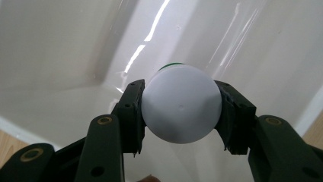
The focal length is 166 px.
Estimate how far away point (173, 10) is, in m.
0.20
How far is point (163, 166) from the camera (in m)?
0.23
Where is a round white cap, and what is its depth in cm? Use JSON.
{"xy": [181, 104], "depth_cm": 8.6}
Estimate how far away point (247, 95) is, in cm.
21.0
